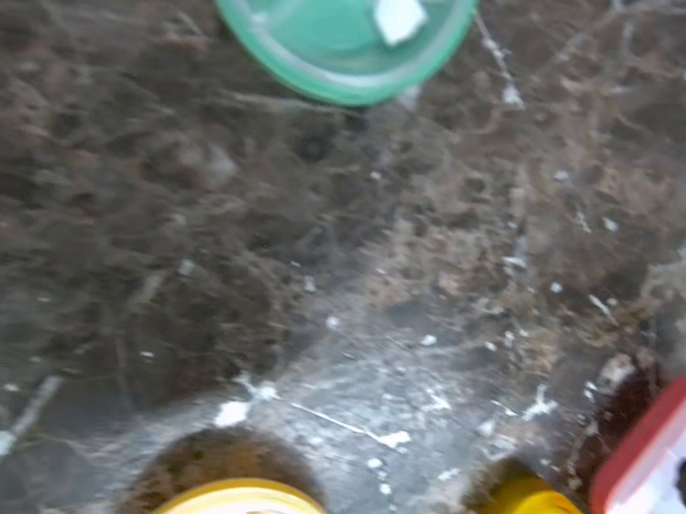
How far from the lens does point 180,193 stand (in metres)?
0.13

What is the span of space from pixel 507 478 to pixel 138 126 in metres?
0.17

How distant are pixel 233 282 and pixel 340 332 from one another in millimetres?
37

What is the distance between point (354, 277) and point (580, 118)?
0.09m

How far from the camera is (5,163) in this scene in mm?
117

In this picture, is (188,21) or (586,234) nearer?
(188,21)

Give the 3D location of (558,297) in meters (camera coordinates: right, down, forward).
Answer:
(0.077, 0.014, 0.168)

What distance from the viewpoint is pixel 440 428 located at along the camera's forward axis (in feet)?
0.52

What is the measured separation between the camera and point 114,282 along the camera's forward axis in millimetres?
126

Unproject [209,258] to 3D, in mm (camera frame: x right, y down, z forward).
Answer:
(-39, 1, 133)

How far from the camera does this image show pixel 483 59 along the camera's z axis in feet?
0.50

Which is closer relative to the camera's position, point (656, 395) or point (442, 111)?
point (442, 111)

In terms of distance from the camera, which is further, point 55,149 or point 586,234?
point 586,234

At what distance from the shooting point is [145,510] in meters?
0.13

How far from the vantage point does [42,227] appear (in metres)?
0.12

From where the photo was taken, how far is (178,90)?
128 mm

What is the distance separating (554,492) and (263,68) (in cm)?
16.2
